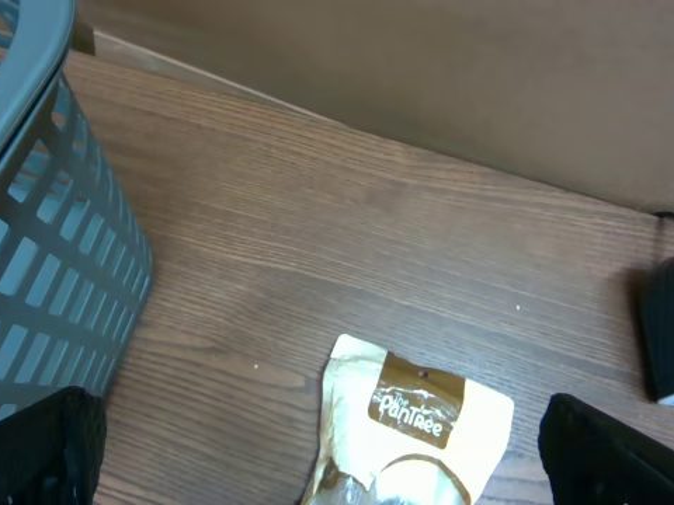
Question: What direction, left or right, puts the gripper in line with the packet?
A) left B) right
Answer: B)

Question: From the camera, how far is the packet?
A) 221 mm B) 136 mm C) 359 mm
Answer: C)

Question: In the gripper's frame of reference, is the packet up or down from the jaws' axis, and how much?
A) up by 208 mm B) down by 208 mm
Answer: B)

